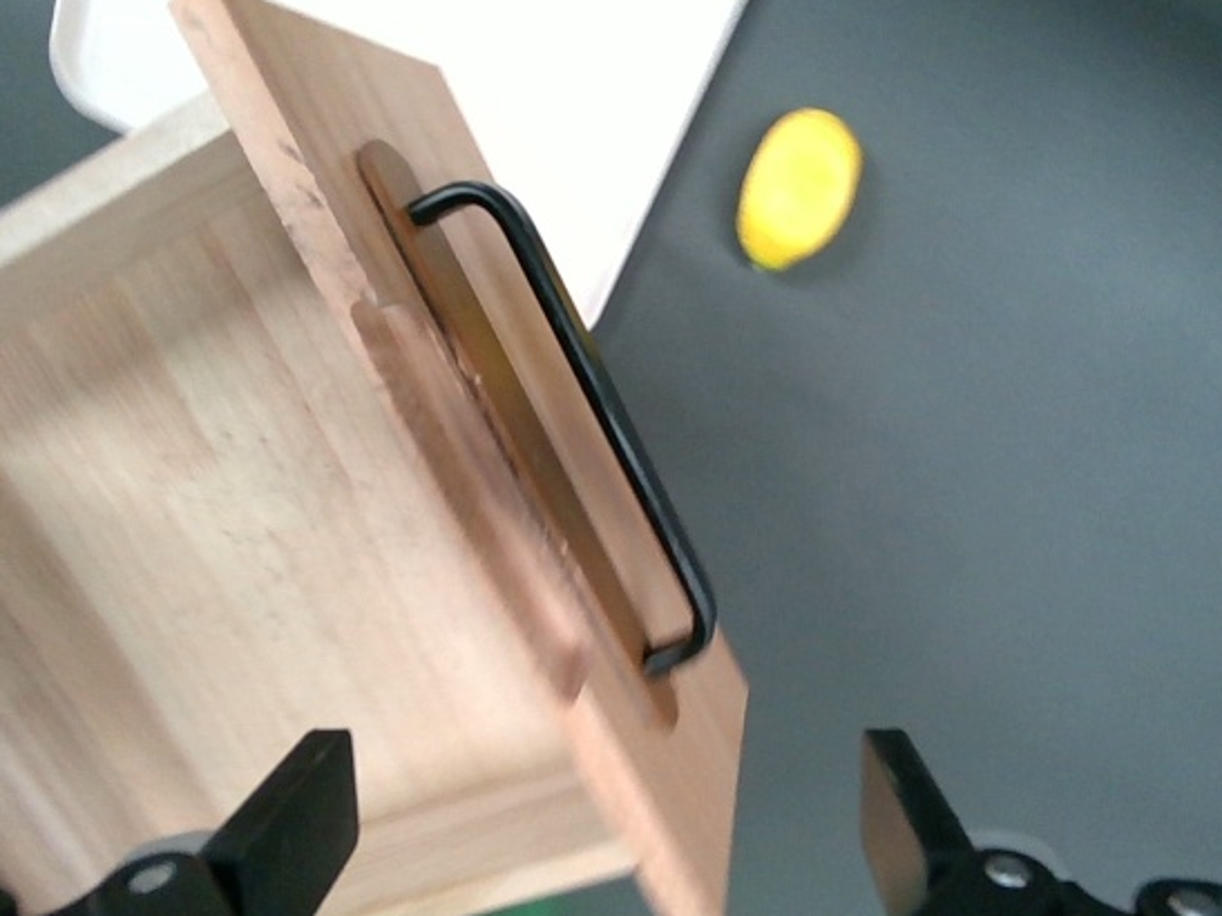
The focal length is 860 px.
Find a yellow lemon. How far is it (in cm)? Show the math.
Position in the image: (800, 186)
Opposite edges: (759, 267), (834, 117)
Size in the image = √((834 - 759)² + (267 - 117)²) = 168 px
Real size ≈ 8.4 cm
Depth = focal length · real size / size in the image = 860 · 8.4 / 168 = 43.0 cm
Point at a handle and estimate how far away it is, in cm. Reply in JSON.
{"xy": [461, 193], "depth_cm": 19.6}
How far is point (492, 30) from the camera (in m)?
0.482
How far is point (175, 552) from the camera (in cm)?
34.1
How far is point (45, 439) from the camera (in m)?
0.335
